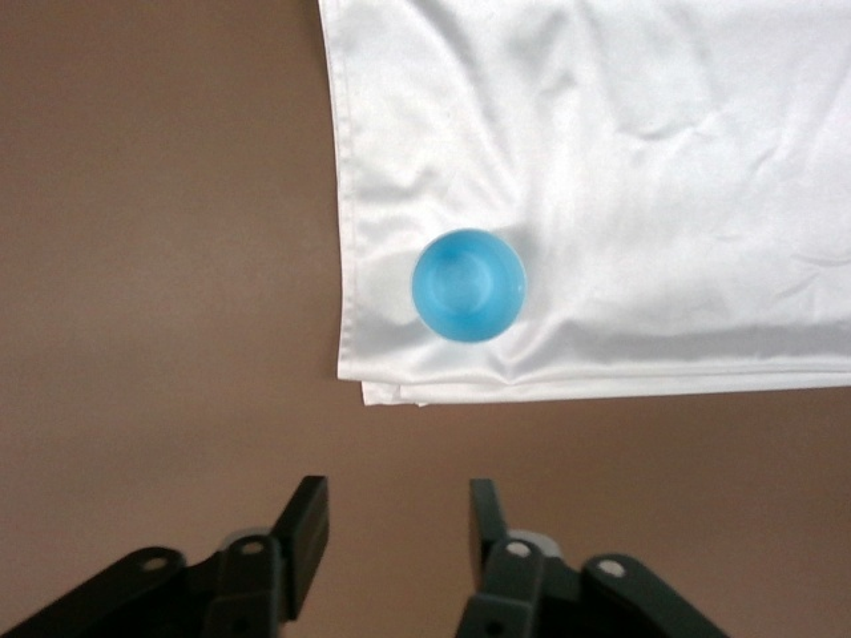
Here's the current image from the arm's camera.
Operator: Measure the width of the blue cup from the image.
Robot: approx. 7.6 cm
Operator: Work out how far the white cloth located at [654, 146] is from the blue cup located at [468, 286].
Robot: approx. 18.6 cm
